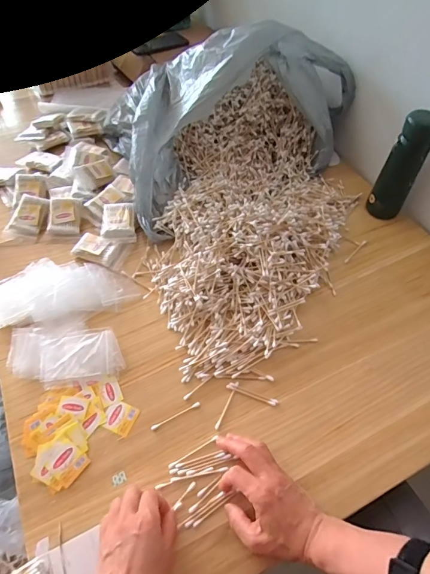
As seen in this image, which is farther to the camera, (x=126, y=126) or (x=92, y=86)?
(x=92, y=86)

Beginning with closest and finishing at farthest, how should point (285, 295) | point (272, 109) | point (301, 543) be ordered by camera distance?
point (301, 543) < point (285, 295) < point (272, 109)

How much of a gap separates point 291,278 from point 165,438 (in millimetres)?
294

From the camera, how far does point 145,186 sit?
0.660m

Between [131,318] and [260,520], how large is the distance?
12.77 inches

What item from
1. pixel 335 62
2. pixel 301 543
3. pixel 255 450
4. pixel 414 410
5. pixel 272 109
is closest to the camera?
pixel 301 543

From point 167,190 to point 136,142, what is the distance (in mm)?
103

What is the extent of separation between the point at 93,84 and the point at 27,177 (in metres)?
0.441

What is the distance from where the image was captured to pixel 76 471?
17.37 inches

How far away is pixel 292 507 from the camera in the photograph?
0.382 m

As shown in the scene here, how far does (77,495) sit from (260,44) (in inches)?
30.55

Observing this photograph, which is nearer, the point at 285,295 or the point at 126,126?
the point at 285,295

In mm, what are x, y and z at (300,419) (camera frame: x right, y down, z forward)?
(111, 172, 481)

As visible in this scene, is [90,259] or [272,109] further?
[272,109]

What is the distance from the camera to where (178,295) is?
569 millimetres

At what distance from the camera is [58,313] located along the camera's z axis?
545mm

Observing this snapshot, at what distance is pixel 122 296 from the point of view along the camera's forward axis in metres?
0.589

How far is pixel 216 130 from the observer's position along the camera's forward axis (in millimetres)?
770

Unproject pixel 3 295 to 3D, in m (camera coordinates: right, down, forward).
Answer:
(-0.321, 0.012, 0.562)

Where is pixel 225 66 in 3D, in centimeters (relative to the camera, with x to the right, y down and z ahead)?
(1.9, -40.1, 67.5)

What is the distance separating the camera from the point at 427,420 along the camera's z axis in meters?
0.470

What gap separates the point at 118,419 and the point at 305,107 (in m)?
0.630

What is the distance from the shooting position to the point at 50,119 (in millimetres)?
839
